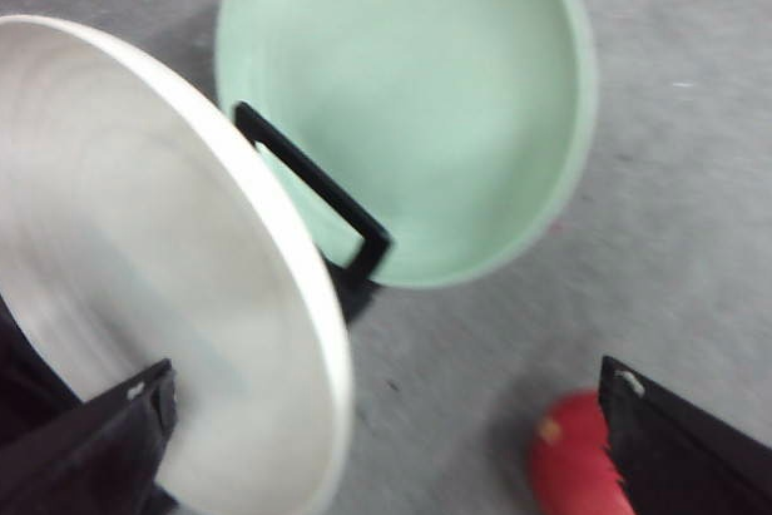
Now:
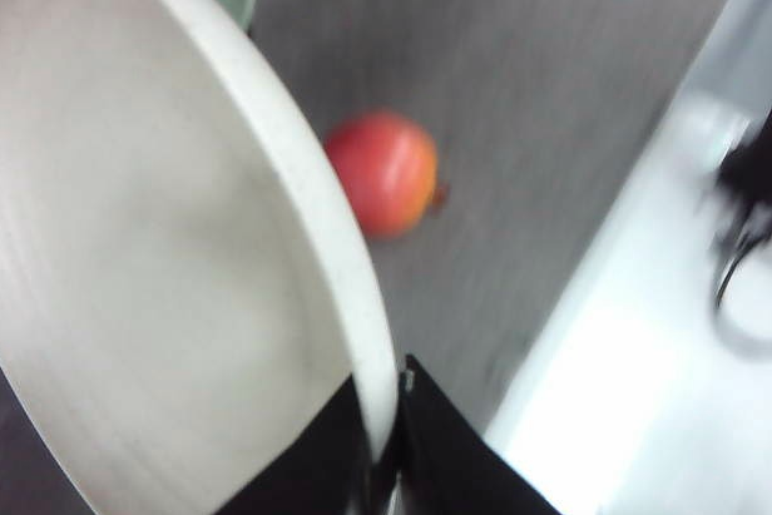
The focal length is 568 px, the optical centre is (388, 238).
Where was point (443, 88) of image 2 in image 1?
[652, 342]
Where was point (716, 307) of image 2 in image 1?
out of view
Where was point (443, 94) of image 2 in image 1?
[652, 350]
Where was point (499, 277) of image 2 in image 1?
out of view
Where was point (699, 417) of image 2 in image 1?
out of view
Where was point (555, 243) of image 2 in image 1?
out of view
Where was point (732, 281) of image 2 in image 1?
out of view
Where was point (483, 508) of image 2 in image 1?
on the gripper
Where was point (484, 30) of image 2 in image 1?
[698, 282]
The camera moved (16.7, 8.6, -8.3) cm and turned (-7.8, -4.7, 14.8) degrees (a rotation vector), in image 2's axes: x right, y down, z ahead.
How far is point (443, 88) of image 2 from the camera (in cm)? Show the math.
In image 1: (652, 342)
Lens distortion: small
Without the rotation = (652, 342) rotated by (7.8, 4.7, -14.8) degrees = (717, 188)
Shift in x = 717 − 443 = 274 px
Pixels from centre = 717 − 388 = 329 px
Depth = (focal length × move right − pixels from centre × move ahead) / shift = (568 × 16.7 − 329 × (-8.3)) / 274 = (9485.6 − (-2730.7)) / 274 = 12216.3 / 274 = 44.6 cm
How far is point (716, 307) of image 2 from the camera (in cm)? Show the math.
In image 1: out of view, so can't triangulate
Estimated depth ≈ 40.2 cm
